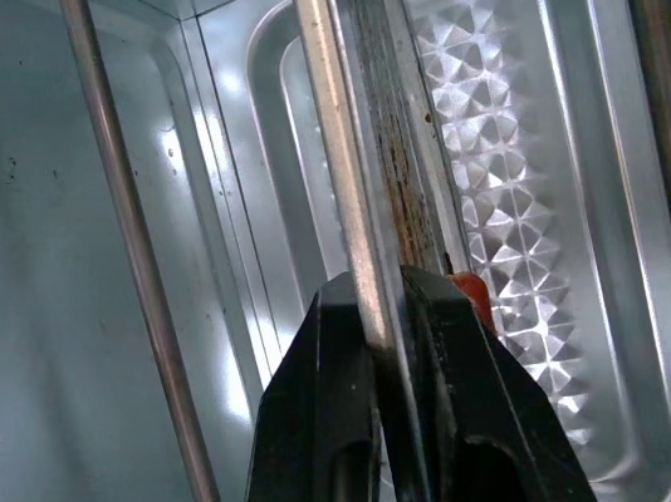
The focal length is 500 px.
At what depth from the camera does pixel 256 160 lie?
0.24 meters

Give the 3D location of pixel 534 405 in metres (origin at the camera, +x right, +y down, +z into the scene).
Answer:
(0.025, 0.019, 0.062)

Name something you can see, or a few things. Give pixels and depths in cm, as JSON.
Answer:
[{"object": "sausage tray", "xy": [367, 171], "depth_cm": 6.7}]

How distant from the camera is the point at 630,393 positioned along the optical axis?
0.744ft

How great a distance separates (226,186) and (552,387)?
0.18 metres

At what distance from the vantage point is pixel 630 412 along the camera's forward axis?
22.7 centimetres

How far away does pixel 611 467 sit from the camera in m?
0.23

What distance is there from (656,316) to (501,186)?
85 mm

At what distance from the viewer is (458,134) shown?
221mm

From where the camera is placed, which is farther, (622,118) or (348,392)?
(622,118)

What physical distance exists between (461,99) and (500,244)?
0.07 m

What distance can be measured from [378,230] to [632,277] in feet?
0.62

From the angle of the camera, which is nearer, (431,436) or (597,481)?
(431,436)

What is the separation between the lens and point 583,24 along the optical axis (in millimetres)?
194

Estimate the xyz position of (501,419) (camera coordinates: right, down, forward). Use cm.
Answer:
(2.0, 2.0, 6.0)

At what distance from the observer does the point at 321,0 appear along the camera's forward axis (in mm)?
66

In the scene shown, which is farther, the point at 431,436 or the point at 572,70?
the point at 572,70

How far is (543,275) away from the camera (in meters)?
0.22
